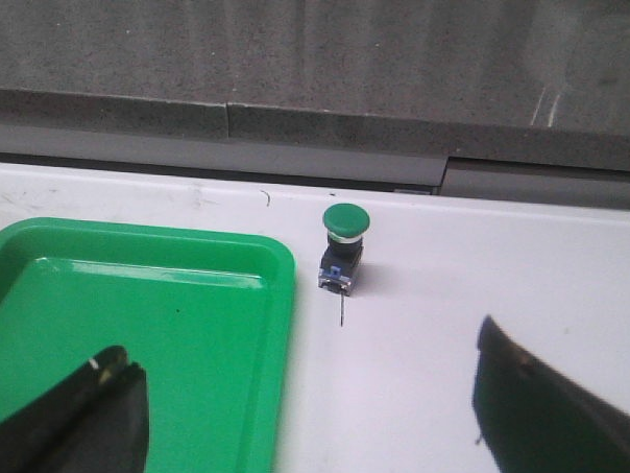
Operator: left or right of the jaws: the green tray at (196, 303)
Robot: Left.
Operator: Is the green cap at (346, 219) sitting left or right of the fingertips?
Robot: Right.
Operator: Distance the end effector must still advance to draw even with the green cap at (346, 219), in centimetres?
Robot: 29.0 cm.
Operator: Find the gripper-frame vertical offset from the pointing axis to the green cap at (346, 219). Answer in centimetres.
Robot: Down 5.8 cm.
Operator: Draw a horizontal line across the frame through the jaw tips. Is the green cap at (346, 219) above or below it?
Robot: Above.
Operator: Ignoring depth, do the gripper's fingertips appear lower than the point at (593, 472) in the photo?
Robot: No.
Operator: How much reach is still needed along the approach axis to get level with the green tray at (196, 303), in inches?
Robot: 11.3 in.
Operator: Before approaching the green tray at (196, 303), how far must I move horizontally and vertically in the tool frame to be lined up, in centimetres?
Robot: Left 8.9 cm / down 13.2 cm.
